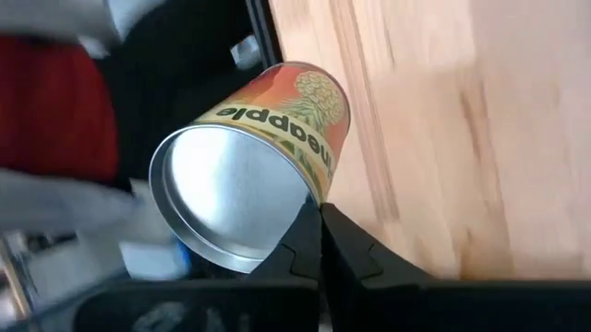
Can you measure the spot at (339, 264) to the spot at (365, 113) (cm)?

23.8 cm

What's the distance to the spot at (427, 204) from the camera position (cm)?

27.6 cm

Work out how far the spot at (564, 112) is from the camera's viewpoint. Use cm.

21.0 cm

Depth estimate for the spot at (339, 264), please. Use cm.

7.3 cm

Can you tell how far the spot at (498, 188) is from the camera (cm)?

24.2 cm

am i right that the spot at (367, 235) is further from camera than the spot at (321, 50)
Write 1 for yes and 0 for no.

0

